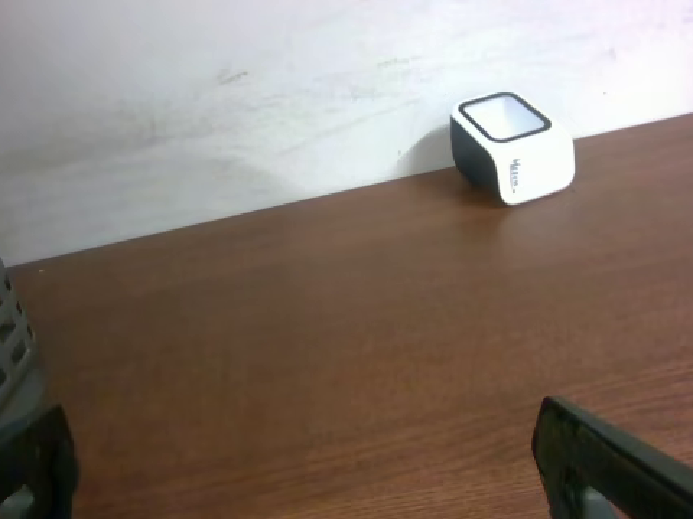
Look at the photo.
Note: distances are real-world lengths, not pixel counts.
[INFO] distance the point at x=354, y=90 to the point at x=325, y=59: 4.9 cm
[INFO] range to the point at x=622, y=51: 59.5 cm
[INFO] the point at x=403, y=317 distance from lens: 38.7 cm
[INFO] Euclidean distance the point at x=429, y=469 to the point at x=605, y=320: 17.6 cm
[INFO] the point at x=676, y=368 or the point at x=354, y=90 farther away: the point at x=354, y=90
